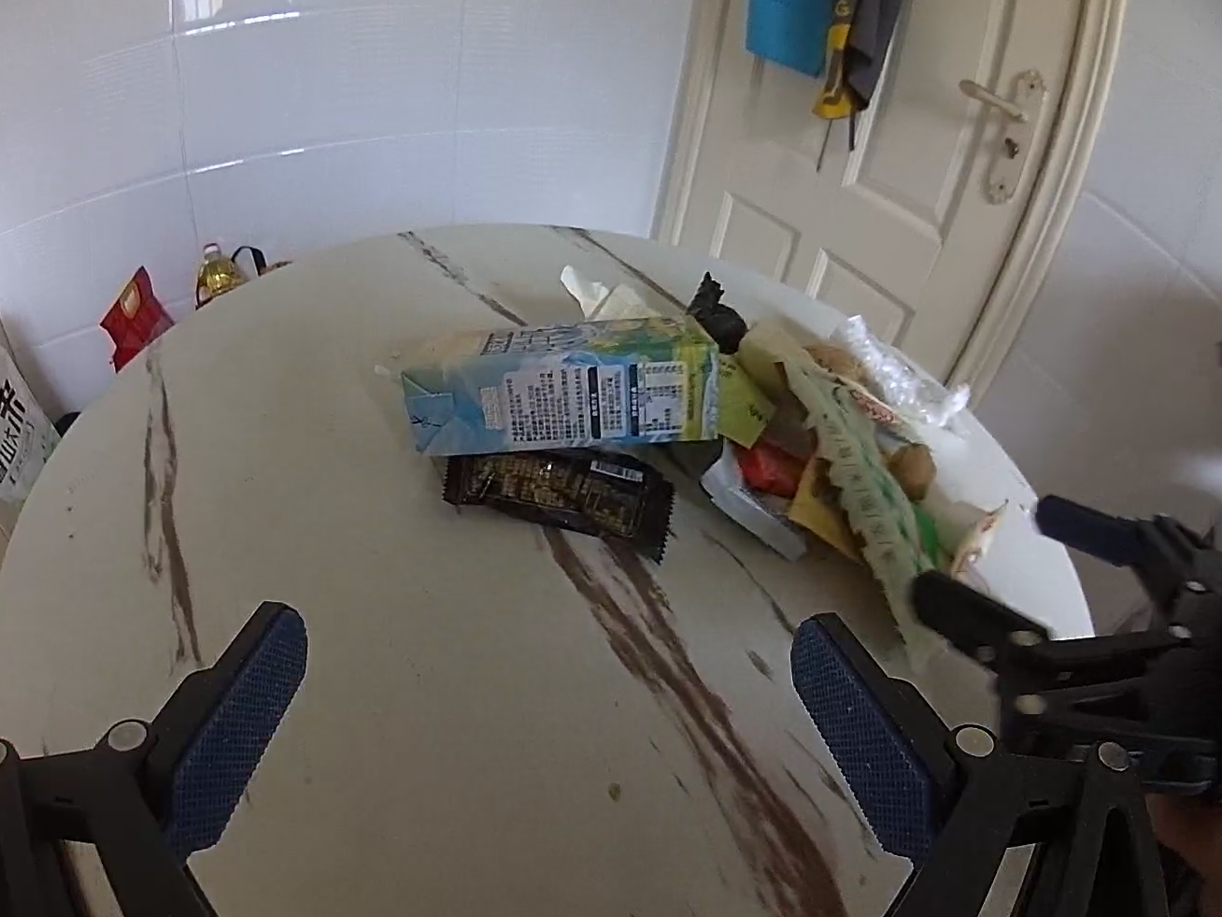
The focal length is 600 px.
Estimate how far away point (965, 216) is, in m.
0.789
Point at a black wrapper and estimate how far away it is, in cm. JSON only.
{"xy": [558, 492], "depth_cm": 28.7}
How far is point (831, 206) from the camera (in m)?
1.064
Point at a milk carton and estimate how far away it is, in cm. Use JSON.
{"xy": [562, 395], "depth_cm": 27.6}
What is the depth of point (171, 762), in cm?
6.4
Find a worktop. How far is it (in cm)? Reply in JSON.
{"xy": [449, 730], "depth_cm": 21.4}
